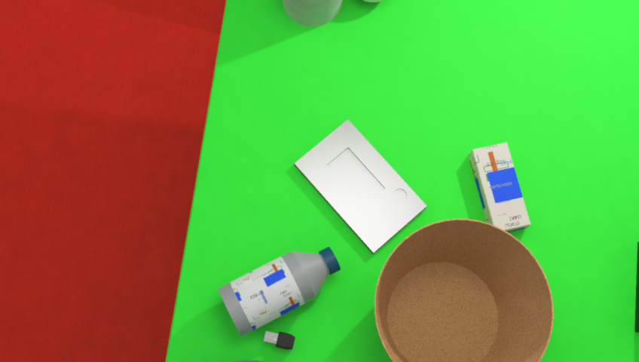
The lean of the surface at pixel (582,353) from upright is 90 deg.
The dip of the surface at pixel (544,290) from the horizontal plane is 83 deg.
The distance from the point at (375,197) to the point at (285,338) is 19.7 cm.
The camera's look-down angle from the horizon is 76 deg.
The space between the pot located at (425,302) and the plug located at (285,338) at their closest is 10.2 cm.
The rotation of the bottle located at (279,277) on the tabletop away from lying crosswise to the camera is 28 deg.
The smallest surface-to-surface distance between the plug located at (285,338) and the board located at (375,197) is 13.3 cm.
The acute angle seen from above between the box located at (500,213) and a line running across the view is 77 deg.
